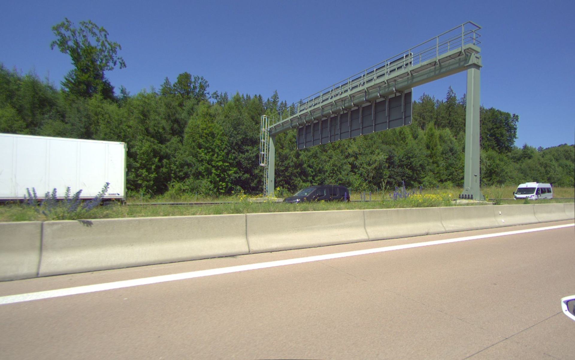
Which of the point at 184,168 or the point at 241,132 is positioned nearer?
the point at 184,168

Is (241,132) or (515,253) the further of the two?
(241,132)

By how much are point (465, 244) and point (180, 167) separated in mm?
34510

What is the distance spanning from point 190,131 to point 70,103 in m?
12.8

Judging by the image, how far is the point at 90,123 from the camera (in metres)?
32.2

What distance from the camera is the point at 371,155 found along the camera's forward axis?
153ft

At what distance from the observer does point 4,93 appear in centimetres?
2944

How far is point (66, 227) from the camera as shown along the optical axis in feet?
16.0

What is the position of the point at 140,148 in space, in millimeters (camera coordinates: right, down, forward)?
(-8227, -1782, 16189)

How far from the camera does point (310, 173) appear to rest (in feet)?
142

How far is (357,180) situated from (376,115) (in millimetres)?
28256

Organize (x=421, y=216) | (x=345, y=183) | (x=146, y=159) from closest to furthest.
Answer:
1. (x=421, y=216)
2. (x=146, y=159)
3. (x=345, y=183)

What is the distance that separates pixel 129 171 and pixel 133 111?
23.2 metres

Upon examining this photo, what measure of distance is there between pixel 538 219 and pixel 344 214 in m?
11.2

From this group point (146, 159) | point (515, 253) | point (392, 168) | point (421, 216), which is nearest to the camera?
point (515, 253)

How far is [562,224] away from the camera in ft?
38.4

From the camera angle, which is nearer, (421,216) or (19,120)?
(421,216)

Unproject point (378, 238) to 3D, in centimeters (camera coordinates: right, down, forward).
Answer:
(244, 148, 807)

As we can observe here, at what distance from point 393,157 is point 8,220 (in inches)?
2170

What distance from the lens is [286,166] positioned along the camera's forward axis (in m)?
40.0

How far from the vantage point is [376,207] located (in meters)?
8.57

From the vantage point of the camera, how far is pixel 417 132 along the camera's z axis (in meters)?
64.3

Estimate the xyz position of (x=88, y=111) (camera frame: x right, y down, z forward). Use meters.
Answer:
(-21.65, -7.27, 31.78)
